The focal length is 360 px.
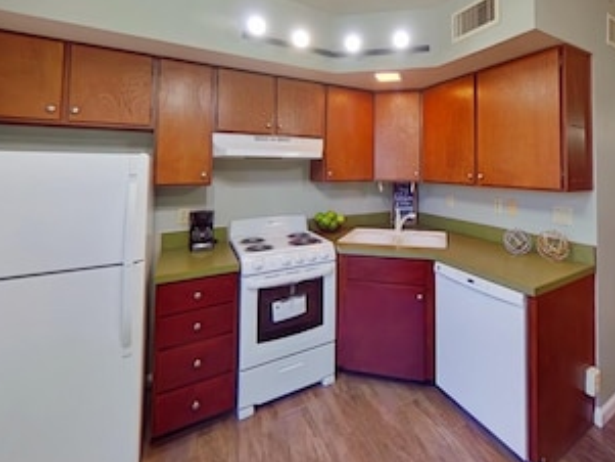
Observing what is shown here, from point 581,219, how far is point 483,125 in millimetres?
794

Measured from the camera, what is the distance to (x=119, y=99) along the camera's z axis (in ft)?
6.98

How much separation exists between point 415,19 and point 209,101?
1380mm

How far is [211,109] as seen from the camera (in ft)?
7.53

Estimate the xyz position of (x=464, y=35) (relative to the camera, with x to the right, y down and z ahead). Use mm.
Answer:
(905, -1101, 1748)

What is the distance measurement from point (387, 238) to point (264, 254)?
3.08ft

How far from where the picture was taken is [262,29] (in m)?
2.06

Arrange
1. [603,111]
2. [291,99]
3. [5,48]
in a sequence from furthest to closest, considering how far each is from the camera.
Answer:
[291,99], [5,48], [603,111]

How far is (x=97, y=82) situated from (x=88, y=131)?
1.26 feet

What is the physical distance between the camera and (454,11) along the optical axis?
182cm

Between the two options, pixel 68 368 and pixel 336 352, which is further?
pixel 336 352

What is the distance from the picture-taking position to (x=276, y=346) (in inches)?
89.9

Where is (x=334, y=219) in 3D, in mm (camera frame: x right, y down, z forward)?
(286, -120, 2849)

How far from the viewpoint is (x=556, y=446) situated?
1.63 metres

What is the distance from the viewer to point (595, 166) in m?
1.64

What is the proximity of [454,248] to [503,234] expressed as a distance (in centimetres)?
37

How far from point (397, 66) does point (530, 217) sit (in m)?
1.30

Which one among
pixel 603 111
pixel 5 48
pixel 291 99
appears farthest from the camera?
pixel 291 99

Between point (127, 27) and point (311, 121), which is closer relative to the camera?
point (127, 27)

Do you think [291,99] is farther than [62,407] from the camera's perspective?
Yes

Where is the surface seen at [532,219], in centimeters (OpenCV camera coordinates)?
(148, -8, 205)

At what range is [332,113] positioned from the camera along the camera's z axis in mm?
2570

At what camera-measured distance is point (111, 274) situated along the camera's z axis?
1.78m
